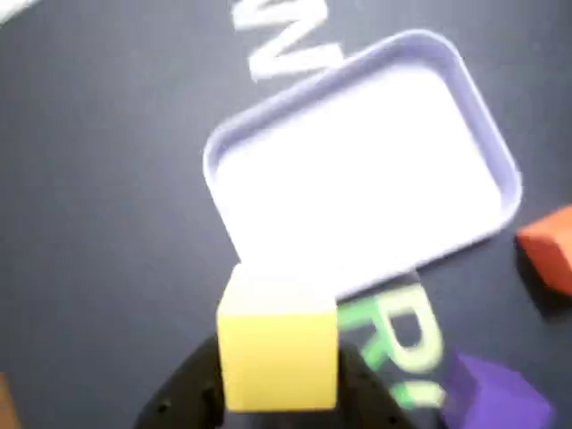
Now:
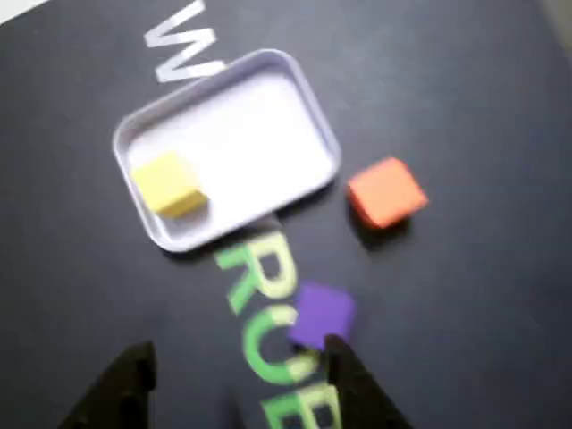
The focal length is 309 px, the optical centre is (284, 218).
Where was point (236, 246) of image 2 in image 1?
[360, 300]
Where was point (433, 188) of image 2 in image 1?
out of view
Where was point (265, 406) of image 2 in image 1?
out of view
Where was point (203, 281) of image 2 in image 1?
hidden
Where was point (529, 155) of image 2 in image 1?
out of view
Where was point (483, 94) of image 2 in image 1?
out of view
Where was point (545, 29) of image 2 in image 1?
out of view
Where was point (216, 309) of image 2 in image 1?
hidden
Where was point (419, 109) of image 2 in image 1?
out of view
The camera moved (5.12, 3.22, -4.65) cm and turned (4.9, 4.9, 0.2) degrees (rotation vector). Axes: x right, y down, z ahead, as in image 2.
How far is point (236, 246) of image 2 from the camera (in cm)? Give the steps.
Match in image 1: (360, 300)
Lens distortion: small
Without the rotation = (360, 300) rotated by (-4.9, -4.9, -0.2) degrees = (334, 327)
Disparity in x = 334 - 236 = 98 px
Pixels from centre = 334 - 284 = 50 px
Depth = (focal length * move right - pixels from centre * move ahead) / disparity = (309 * 5.12 - 50 * (-4.65)) / 98 = (1582.08 - (-232.5)) / 98 = 1814.58 / 98 = 18.5 cm
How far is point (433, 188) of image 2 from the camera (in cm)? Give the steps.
Match in image 1: out of view, so can't triangulate
Estimated depth: about 18.5 cm
